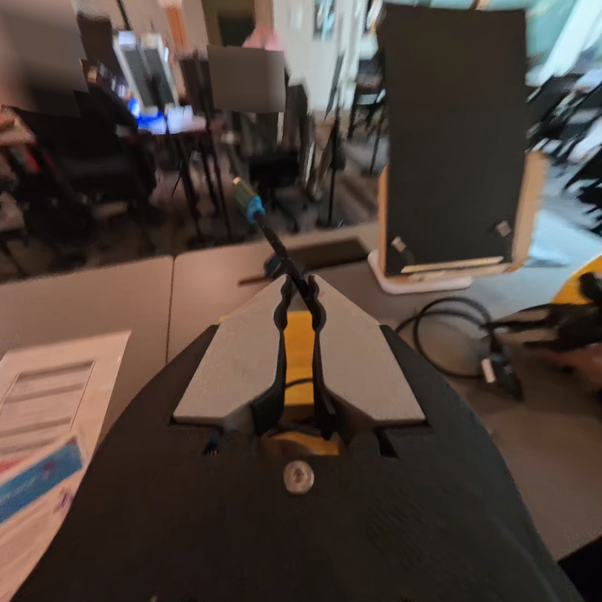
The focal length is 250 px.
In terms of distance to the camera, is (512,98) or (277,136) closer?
(512,98)

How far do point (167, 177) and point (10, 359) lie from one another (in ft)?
10.766

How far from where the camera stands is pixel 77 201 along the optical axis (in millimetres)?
1754

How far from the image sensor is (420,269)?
50.7 cm

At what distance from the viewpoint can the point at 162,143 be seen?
10.985 feet

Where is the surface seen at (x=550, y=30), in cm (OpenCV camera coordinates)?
(426.5, -461.9, 431.4)

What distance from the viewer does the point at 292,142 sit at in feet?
5.468

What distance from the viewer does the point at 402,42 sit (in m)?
0.425

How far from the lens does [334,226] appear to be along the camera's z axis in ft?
7.539

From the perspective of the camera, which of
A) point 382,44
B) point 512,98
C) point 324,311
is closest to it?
point 324,311

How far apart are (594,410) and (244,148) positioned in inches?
74.44

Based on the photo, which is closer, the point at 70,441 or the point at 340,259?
the point at 70,441

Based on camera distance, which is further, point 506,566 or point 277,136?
point 277,136

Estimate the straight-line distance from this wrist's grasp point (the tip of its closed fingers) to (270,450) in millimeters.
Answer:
310

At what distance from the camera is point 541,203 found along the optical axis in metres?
2.612

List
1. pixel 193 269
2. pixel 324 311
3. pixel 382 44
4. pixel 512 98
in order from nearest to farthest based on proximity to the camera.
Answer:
pixel 324 311
pixel 382 44
pixel 512 98
pixel 193 269

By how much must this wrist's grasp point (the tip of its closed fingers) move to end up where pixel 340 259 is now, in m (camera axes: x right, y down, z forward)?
(0.109, -0.100, 0.541)

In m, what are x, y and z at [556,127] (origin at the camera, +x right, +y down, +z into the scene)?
(2.897, -1.975, 2.869)

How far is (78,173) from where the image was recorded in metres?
1.665

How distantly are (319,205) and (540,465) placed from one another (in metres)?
2.592

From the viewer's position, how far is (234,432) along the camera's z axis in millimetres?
61

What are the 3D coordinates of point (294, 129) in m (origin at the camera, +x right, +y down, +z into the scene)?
(-0.042, -1.125, 1.652)

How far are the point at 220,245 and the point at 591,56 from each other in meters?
6.984

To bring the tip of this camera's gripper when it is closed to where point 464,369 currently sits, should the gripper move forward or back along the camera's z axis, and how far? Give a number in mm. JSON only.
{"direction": "forward", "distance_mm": 311}

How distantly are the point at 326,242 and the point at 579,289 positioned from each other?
532 mm

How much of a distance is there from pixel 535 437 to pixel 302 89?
1919 millimetres

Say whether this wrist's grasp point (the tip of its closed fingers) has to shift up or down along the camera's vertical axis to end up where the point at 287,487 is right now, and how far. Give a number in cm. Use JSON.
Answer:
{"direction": "down", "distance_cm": 5.1}
